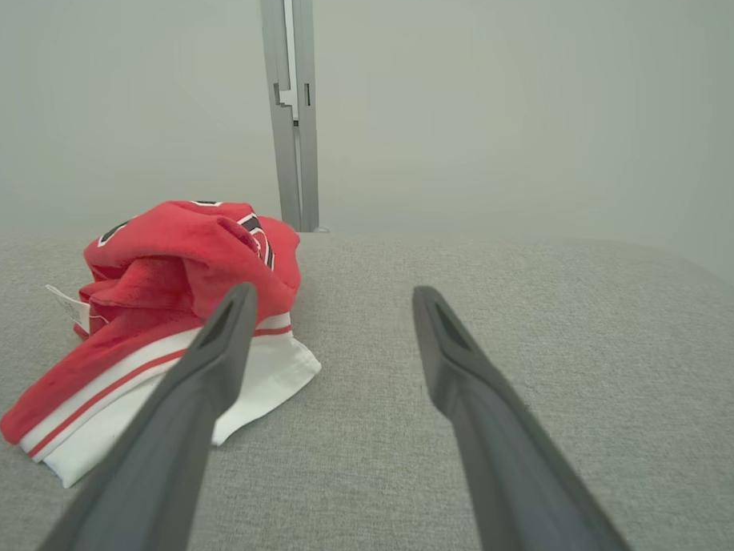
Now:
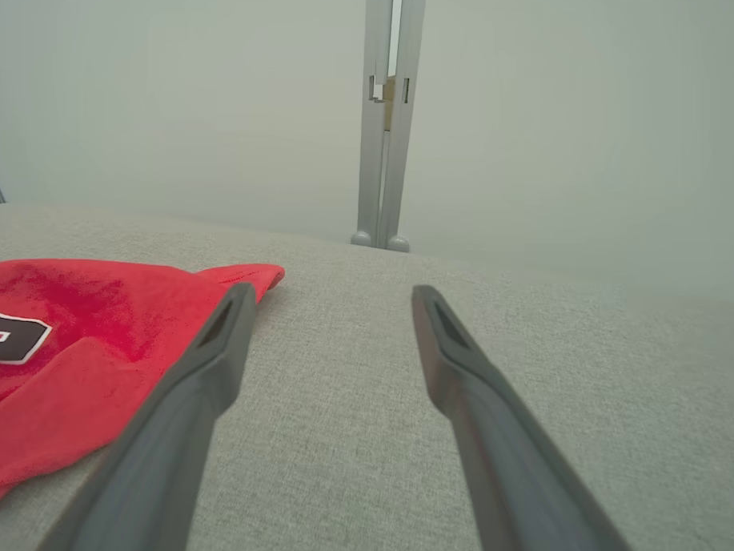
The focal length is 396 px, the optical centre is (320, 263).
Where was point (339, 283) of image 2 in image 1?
hidden
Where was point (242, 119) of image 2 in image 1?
[160, 132]
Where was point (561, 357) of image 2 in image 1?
[434, 286]
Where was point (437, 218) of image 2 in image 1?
[351, 205]
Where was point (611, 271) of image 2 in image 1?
[499, 233]
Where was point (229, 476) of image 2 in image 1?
hidden
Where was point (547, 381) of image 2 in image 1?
hidden
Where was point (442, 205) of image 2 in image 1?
[353, 193]
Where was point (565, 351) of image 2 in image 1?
[438, 281]
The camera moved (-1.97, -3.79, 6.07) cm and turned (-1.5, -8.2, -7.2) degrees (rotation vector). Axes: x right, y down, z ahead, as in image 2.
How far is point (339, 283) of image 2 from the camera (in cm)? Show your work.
Match in image 1: hidden, so can't triangulate
Estimated depth ≈ 34.8 cm
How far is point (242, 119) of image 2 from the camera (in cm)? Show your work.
Match in image 1: (160, 132)
Lens distortion: small
Corrected for the turn = (160, 132) rotated by (1.5, 8.2, 7.2) degrees = (239, 111)
Shift in y = 111 - 119 = -8 px, too small to triangulate
Estimated depth ≈ 69.0 cm
